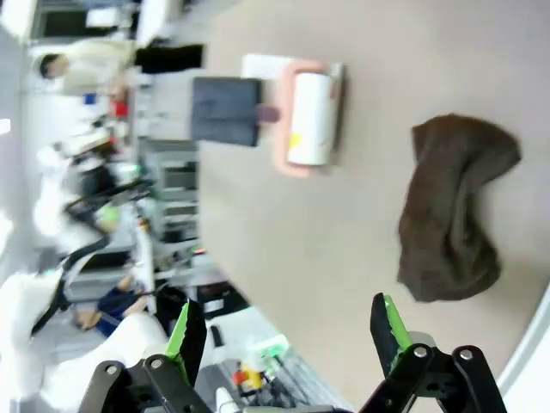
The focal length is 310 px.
The lint roller at 276,115 sits 35.5 centimeters from the camera.
From the lens, the crumpled dark brown cloth at 452,206 is about 20.7 centimeters away.
In this image, the depth of the point at 302,15 is roughly 39.1 centimeters.
Between the point at 94,282 and the point at 131,95, the object deeper in the scene is the point at 94,282.
Between the point at 9,272 and the point at 455,61, the one lying at greater depth is the point at 9,272.
A straight line from the point at 455,61 to the lint roller at 276,115 would be 20.7 centimeters long.
The point at 430,250 sits 22.0 centimeters from the camera.
The 3D distance between the point at 499,158 and the crumpled dark brown cloth at 452,206 comes to 5.8 centimeters.
